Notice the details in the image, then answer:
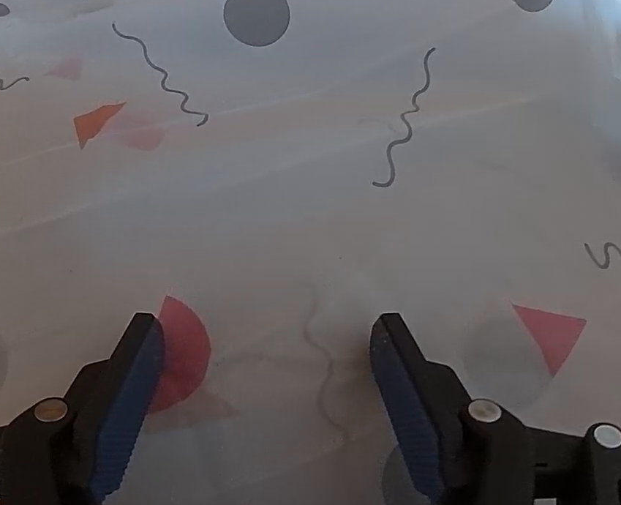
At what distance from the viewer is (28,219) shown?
0.139 metres

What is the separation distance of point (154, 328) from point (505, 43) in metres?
0.191

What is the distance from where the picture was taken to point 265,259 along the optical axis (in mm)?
138

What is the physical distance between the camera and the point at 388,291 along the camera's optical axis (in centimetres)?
13.5

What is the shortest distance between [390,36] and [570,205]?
108 mm

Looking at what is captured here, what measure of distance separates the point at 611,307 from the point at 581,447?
0.086 metres

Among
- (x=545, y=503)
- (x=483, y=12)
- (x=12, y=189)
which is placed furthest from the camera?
(x=483, y=12)

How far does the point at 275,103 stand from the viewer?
18.4cm

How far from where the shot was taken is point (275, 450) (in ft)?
0.346

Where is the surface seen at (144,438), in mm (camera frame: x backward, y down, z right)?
(-103, 49, -41)

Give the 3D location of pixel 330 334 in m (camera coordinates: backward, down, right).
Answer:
(-0.126, 0.023, 0.006)

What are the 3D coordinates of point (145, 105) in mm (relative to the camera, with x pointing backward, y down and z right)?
(-180, -64, -72)

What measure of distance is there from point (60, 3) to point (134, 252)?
200 millimetres

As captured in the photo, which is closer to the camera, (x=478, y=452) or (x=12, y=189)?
(x=478, y=452)

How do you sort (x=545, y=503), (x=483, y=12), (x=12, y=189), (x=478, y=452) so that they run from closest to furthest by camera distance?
(x=478, y=452) < (x=545, y=503) < (x=12, y=189) < (x=483, y=12)

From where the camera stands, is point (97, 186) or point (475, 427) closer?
point (475, 427)

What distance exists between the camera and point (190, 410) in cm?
10.9

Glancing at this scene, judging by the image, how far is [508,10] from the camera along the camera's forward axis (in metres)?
0.175

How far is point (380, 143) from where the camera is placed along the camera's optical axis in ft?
0.564

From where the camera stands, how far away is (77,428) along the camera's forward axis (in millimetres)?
70

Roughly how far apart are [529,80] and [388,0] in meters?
0.079

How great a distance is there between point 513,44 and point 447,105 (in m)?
0.049

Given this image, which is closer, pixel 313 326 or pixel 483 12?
pixel 313 326
